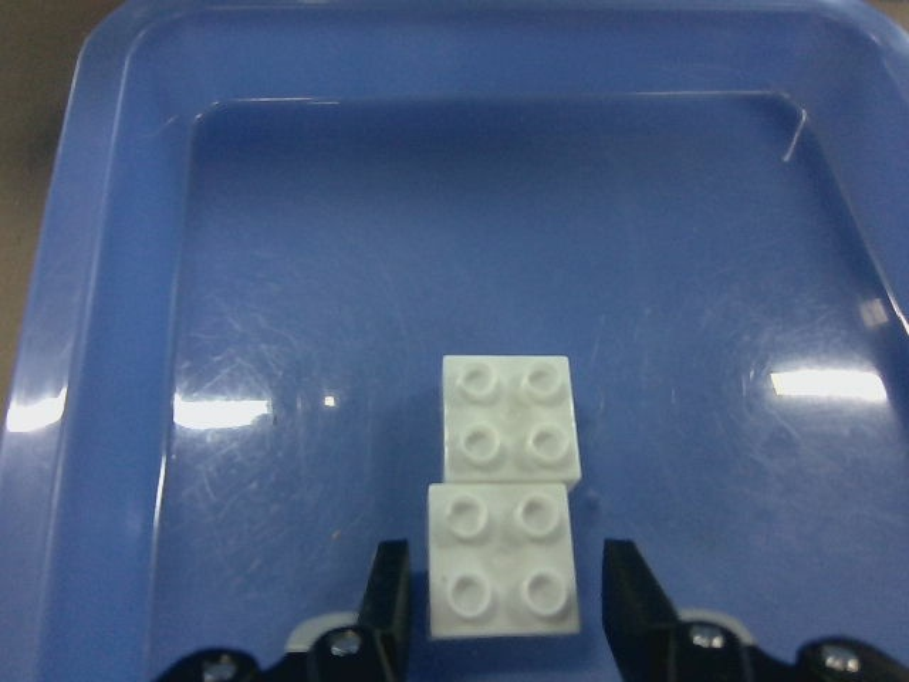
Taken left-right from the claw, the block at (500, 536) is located 0.2 cm to the left.
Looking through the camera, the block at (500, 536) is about 14.7 cm away.
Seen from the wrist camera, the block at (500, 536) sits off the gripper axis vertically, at 1.6 cm up.
